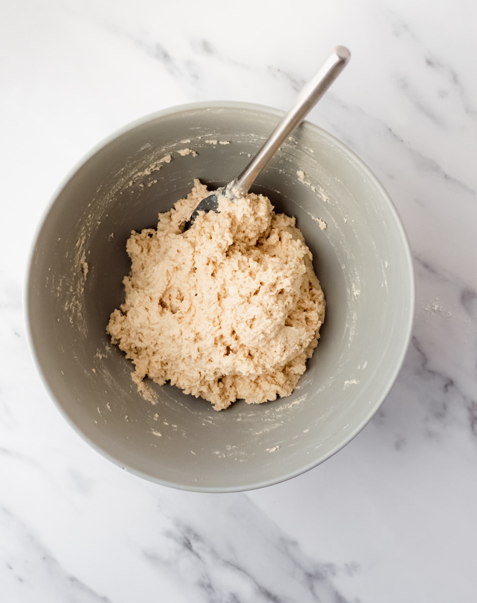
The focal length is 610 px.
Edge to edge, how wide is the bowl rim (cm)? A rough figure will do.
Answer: 24
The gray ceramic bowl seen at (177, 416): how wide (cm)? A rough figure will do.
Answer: 26
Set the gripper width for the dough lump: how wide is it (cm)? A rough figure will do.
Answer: 15
